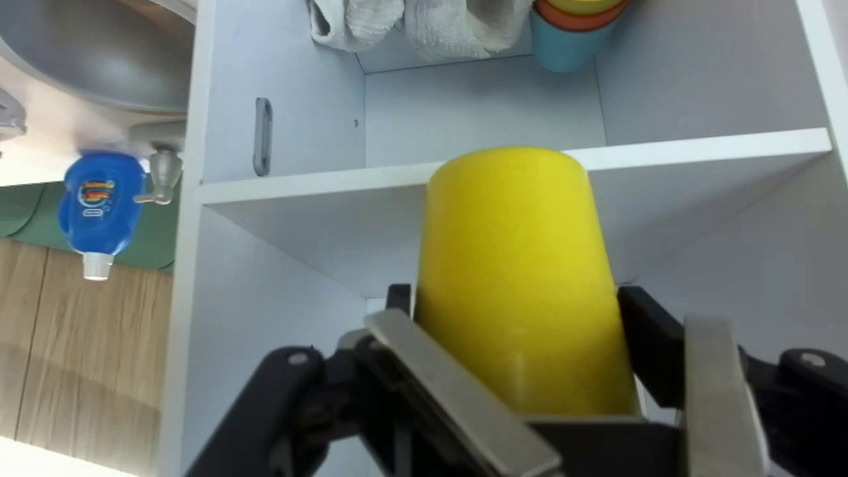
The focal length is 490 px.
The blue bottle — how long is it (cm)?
12.7 centimetres
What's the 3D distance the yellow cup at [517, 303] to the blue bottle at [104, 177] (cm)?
49.4 centimetres
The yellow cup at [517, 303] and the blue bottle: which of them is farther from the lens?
the blue bottle
